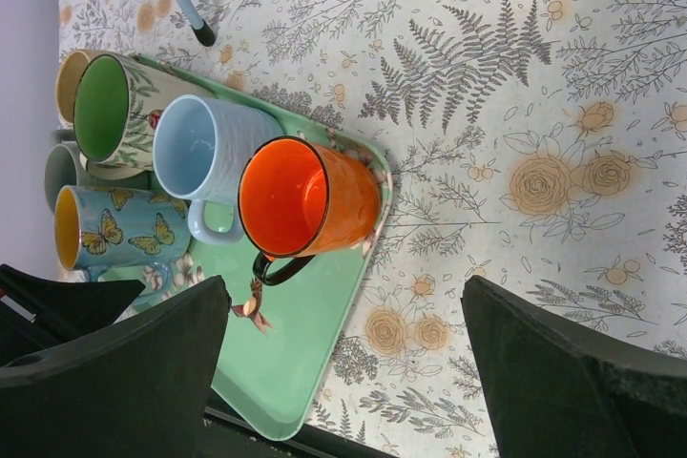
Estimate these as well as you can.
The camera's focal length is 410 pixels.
Swinging the camera to the left, is the blue mug near (x=121, y=226) lost from view earlier or later than the middle of the current shot?
Answer: Later
From the viewpoint of someone looking back toward the camera, is the glossy orange mug near (x=307, y=188) right of the blue mug near (x=121, y=226)?
Answer: No
